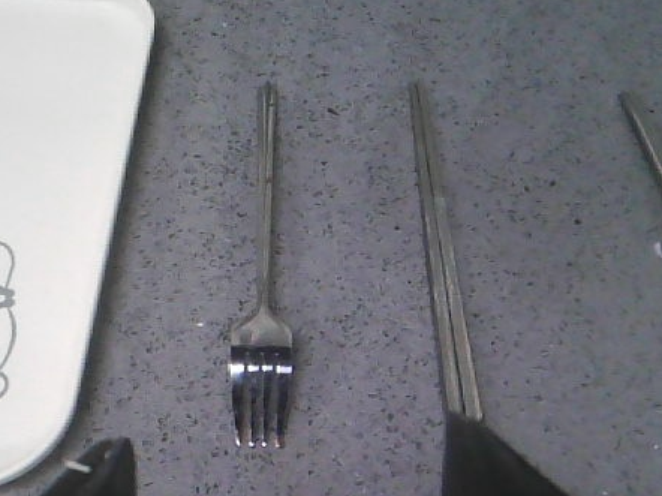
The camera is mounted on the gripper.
How much up-down offset separates the metal utensil handle at [632, 107] from the TCP's approach line in the tool frame? Report lengths in inches. Tell me briefly.
=> Offset is 1.0 inches up.
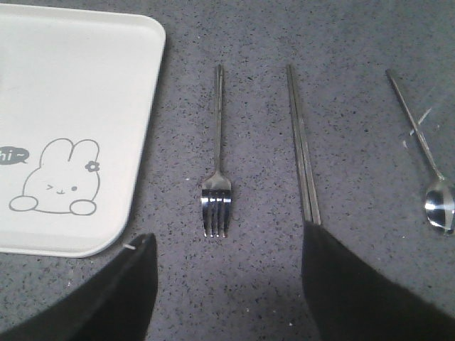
How much up-down offset separates the tray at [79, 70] from the TCP's approach line in the tool frame? Report lengths in inches. Tell me briefly.
=> Offset is 1.3 inches up.
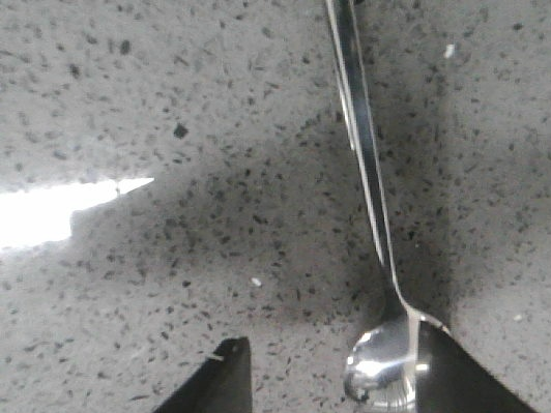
How much up-down offset separates the metal utensil handle from the TCP's approach line in the tool frame? Report lengths in inches. Tell me briefly.
=> Offset is 3.0 inches up.
